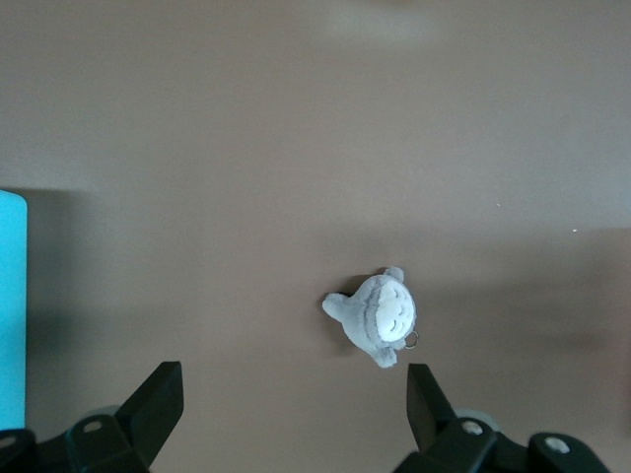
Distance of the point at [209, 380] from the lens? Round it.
Around 0.44 metres.
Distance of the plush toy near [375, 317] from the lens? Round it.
Around 0.41 metres.
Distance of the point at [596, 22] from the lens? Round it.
Around 0.53 metres.
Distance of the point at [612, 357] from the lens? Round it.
Around 0.58 metres.
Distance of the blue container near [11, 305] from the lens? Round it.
Around 0.35 metres.
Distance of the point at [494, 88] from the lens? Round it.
Around 0.50 metres.
